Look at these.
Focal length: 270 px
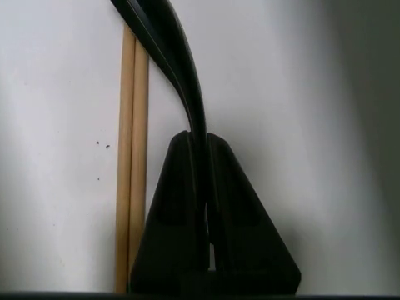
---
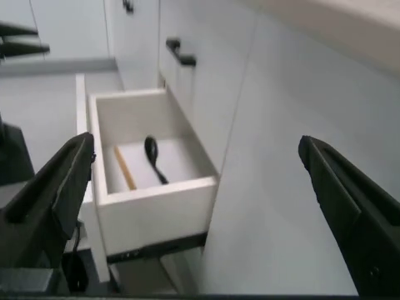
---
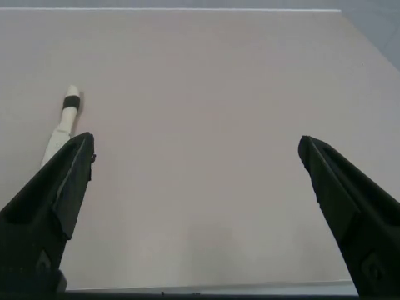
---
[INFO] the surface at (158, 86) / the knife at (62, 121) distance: 16 centimeters
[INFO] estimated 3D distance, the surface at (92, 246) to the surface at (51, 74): 33 centimeters
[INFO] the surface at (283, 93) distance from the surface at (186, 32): 26 centimeters
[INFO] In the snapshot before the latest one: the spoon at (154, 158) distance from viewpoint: 66 centimeters
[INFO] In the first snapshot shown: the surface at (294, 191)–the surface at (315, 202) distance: 1 centimeter
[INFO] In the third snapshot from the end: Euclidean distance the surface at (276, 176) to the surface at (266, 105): 3 centimeters
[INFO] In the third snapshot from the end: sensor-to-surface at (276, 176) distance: 13 centimeters
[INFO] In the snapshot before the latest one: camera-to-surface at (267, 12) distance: 24 centimeters
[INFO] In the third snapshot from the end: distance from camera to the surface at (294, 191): 14 centimeters
